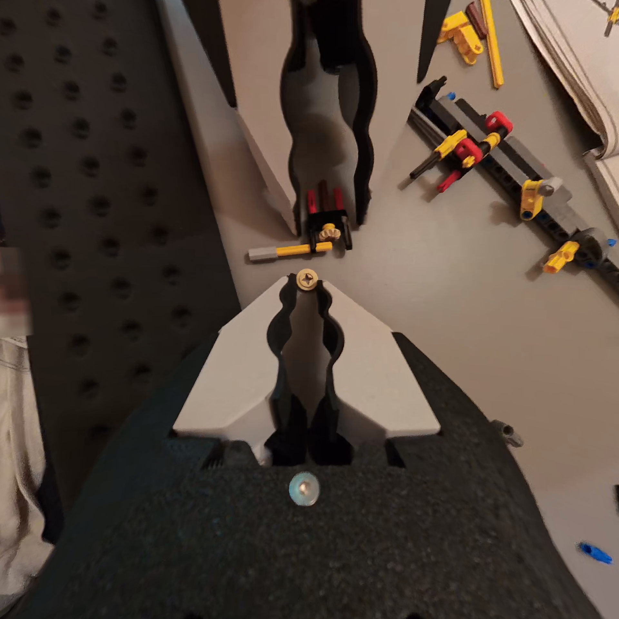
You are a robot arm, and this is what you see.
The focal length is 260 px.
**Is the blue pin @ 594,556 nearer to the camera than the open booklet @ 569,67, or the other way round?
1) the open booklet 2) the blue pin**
2) the blue pin

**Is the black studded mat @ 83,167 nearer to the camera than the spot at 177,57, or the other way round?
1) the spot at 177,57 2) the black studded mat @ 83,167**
2) the black studded mat @ 83,167

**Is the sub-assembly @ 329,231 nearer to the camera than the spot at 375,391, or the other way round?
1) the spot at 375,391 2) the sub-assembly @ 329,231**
1) the spot at 375,391

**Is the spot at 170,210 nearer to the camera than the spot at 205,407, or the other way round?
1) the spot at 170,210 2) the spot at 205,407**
2) the spot at 205,407

